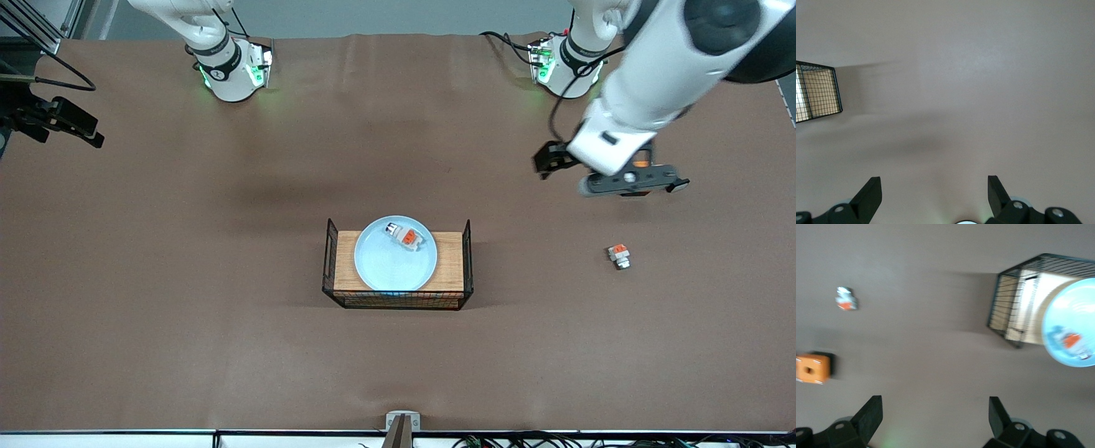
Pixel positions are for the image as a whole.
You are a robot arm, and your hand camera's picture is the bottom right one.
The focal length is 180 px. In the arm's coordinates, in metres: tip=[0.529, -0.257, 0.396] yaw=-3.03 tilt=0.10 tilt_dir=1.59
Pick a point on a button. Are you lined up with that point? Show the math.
Button: at (1071, 340)
Spot straight below the gripper: (944, 334)
Error right in the picture ~ 0.276 m
Error up in the picture ~ 0.007 m, ignoring height (the point only appears below the landing spot because of the viewpoint)
Picture right, in the arm's axes = (cos(yaw), sin(yaw)) = (cos(-3.03), sin(-3.03)) = (-0.994, -0.111)
Picture up, in the arm's axes = (-sin(yaw), cos(yaw)) = (0.111, -0.994)
Move = error right * picture right + error up * picture up = 0.276 * (-0.994, -0.111) + 0.007 * (0.111, -0.994) = (-0.274, -0.038) m
Goal = tip + move = (0.529, -0.257) + (-0.274, -0.038) = (0.255, -0.295) m
Length of the move = sqrt((-0.274)**2 + (-0.038)**2) = 0.277 m
Lined up (within 0.02 m)? 0.277 >= 0.02, so no
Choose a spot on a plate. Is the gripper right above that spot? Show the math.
Plate: at (1064, 315)
Spot straight below the gripper: (944, 334)
Error right in the picture ~ 0.261 m
Error up in the picture ~ 0.062 m
Picture right, in the arm's axes = (cos(yaw), sin(yaw)) = (cos(-3.03), sin(-3.03)) = (-0.994, -0.111)
Picture up, in the arm's axes = (-sin(yaw), cos(yaw)) = (0.111, -0.994)
Move = error right * picture right + error up * picture up = 0.261 * (-0.994, -0.111) + 0.062 * (0.111, -0.994) = (-0.253, -0.091) m
Goal = tip + move = (0.529, -0.257) + (-0.253, -0.091) = (0.276, -0.348) m
Length of the move = sqrt((-0.253)**2 + (-0.091)**2) = 0.269 m
Lined up (within 0.02 m)? 0.269 >= 0.02, so no
